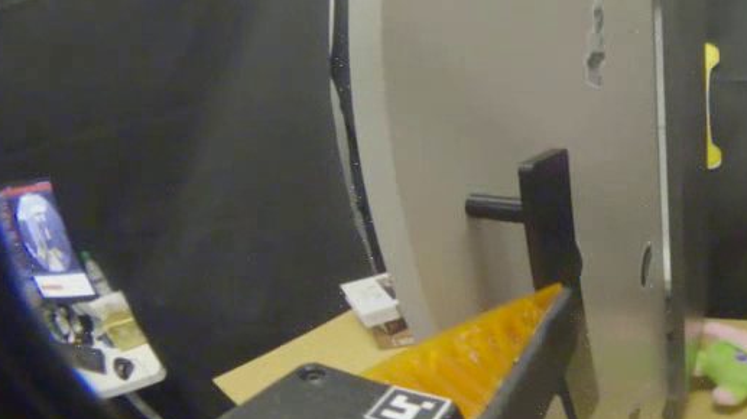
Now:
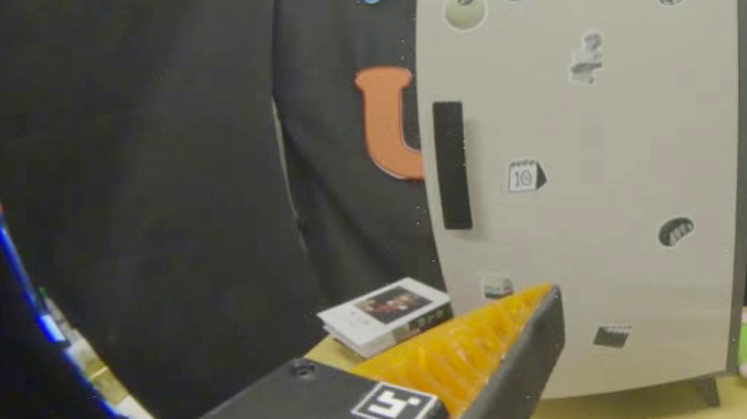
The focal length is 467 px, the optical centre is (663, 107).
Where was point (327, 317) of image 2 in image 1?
[347, 288]
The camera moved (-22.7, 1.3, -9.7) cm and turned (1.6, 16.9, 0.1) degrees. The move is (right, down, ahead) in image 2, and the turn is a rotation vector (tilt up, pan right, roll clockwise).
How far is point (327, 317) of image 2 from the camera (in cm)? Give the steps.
Match in image 1: (347, 288)
Lens distortion: too large to triangulate
Estimated depth ≈ 58.6 cm
